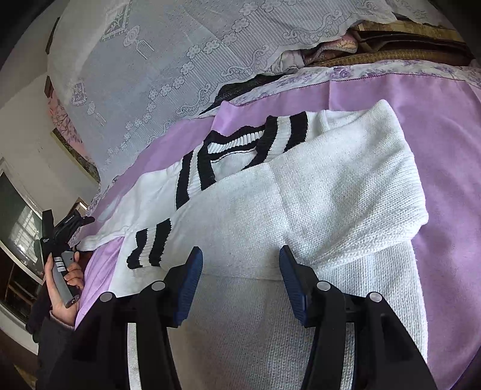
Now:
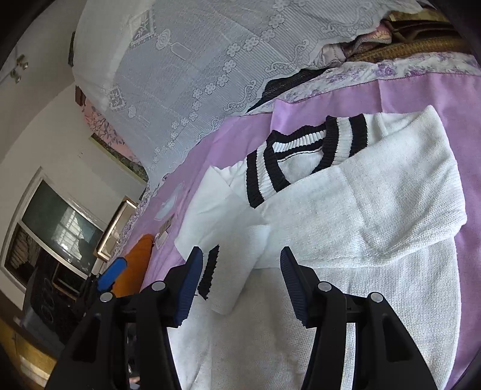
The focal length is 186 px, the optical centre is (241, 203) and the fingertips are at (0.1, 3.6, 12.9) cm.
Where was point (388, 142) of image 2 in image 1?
[328, 137]
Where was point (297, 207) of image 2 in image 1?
[216, 206]
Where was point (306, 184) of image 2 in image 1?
[230, 182]
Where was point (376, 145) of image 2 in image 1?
[314, 140]
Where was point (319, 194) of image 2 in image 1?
[241, 193]
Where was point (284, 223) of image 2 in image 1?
[201, 223]
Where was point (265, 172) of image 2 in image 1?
[196, 173]
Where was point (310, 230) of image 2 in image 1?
[225, 232]
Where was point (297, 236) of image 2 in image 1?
[212, 238]
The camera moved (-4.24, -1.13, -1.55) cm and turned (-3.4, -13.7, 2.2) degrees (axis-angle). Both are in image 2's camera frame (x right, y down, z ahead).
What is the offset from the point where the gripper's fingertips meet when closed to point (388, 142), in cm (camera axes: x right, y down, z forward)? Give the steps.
In image 1: (328, 137)
Lens distortion: too large to triangulate
Depth by eye ≈ 14.7 cm
Right of the camera ≈ 16.0 cm
Down from the camera ≈ -6.7 cm
From the fingertips = (right, down, depth) - fingertips = (16.0, -6.7, 14.7) - (0.1, 3.6, 12.9) = (15.9, -10.3, 1.8) cm
Would the fingertips close on that exact spot? no
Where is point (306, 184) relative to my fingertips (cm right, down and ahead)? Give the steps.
In image 1: (230, 182)
Lens distortion: too large to triangulate
Depth by eye ≈ 20.6 cm
Right of the camera ≈ 7.5 cm
Down from the camera ≈ -2.3 cm
From the fingertips = (right, down, depth) - fingertips = (7.5, -2.3, 20.6) - (0.1, 3.6, 12.9) = (7.4, -5.9, 7.7) cm
Would the fingertips close on that exact spot? no
